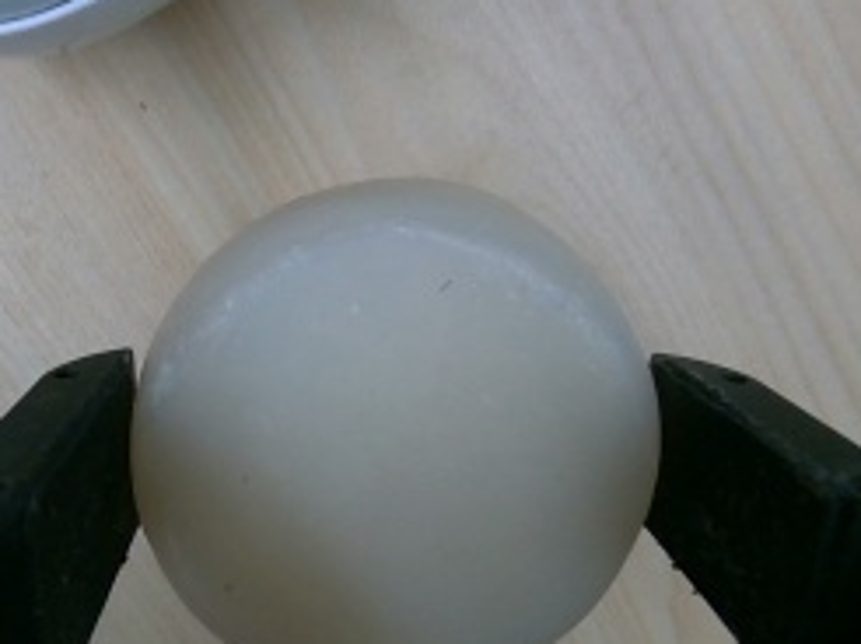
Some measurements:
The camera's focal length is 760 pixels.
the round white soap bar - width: 5.7 cm
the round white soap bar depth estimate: 7.9 cm
